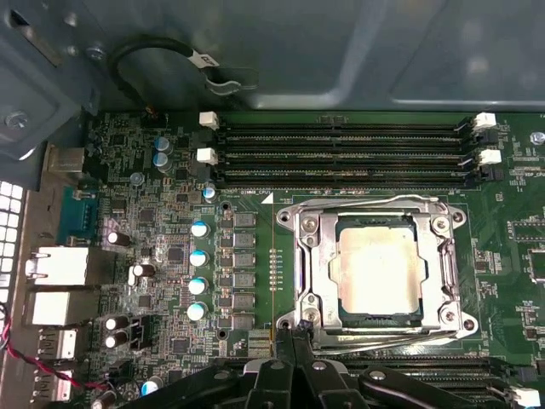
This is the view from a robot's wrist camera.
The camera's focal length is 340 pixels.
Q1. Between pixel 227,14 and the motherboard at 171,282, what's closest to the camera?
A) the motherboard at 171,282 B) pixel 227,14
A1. B)

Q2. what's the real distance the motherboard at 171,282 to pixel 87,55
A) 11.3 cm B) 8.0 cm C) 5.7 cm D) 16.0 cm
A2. A)

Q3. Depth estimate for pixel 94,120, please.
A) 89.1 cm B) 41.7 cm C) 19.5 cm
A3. C)

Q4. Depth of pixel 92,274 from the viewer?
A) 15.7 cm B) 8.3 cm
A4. A)

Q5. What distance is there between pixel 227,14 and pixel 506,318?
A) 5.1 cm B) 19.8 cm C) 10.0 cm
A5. B)

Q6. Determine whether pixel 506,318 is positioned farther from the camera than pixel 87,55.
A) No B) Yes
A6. B)

